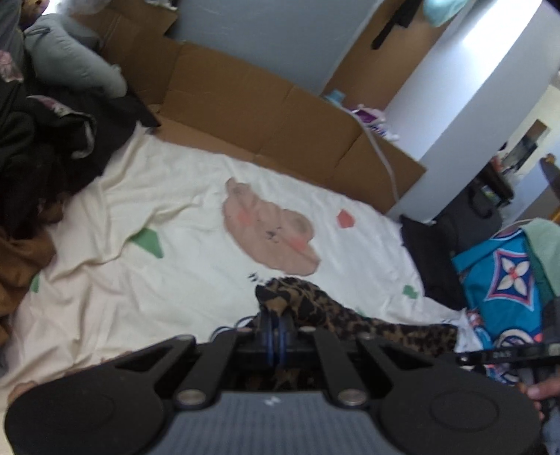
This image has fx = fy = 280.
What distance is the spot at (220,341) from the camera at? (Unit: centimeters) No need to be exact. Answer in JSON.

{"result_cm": 9}

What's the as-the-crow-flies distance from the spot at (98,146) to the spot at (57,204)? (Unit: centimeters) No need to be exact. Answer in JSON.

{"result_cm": 12}

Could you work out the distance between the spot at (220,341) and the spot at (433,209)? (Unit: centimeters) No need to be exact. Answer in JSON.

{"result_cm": 91}

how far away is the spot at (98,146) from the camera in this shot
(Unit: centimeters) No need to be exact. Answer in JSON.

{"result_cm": 34}

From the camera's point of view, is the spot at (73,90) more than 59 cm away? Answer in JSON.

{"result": false}

